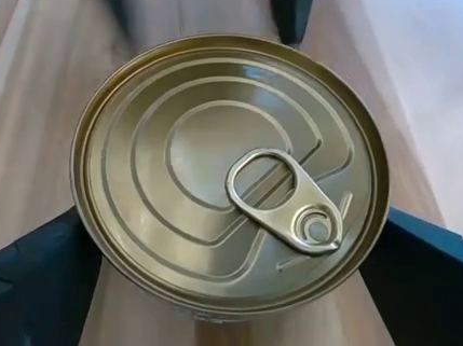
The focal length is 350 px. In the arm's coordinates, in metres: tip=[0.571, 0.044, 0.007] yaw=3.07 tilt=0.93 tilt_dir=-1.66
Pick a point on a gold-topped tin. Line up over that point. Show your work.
Gold-topped tin: at (230, 174)
Spot straight below the gripper: (229, 211)
Error right in the image ≈ -0.003 m
Error up in the image ≈ -0.002 m
Image right, in the arm's axes = (cos(yaw), sin(yaw)) = (cos(3.07), sin(3.07)) = (-0.997, 0.072)
Image up, in the arm's axes = (-sin(yaw), cos(yaw)) = (-0.072, -0.997)
Move = error right × image right + error up × image up = -0.003 × (-0.997, 0.072) + (-0.002) × (-0.072, -0.997) = (0.003, 0.002) m
New position = tip + move = (0.571, 0.044) + (0.003, 0.002) = (0.574, 0.046) m
Distance to move = √(0.003² + 0.002²) = 0.004 m
Lined up already (within 0.02 m)? 0.004 < 0.02, so yes
